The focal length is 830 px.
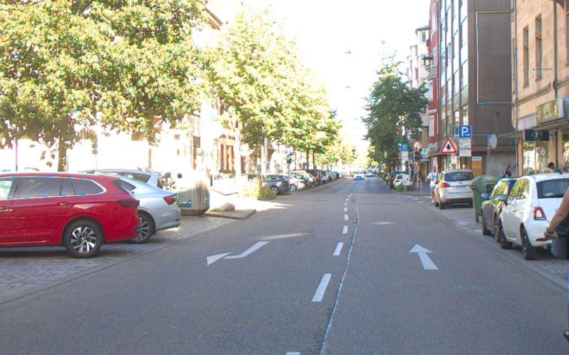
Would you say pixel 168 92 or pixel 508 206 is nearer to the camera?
pixel 508 206

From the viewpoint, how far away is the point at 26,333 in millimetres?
7966

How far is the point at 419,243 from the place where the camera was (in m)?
18.7

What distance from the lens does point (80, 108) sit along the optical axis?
2314 centimetres

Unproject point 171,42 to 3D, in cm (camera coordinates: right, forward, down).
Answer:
(-361, 2661, -415)

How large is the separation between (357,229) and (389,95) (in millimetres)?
49711

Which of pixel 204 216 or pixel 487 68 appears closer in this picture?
pixel 204 216

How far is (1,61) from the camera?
22619 mm

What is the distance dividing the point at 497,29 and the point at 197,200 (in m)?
38.2

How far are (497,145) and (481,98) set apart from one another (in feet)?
11.6

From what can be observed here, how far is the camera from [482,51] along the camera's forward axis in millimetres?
60019

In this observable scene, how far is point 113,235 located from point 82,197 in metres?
0.86

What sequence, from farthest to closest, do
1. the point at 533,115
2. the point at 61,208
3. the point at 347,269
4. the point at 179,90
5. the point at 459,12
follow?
1. the point at 459,12
2. the point at 533,115
3. the point at 179,90
4. the point at 61,208
5. the point at 347,269

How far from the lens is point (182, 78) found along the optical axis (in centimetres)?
2531

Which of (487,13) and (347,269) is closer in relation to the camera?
(347,269)

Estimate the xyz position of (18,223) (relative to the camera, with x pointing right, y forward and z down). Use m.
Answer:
(-4.65, 14.54, 0.77)

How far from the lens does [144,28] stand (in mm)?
24935

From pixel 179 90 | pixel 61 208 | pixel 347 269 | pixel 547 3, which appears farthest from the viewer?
pixel 547 3

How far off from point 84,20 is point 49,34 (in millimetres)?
994

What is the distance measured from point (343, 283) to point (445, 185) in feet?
78.9

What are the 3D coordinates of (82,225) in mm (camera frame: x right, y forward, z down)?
(-3606, 14831, 815)

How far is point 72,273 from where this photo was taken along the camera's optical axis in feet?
41.8

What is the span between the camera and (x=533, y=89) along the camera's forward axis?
1438 inches
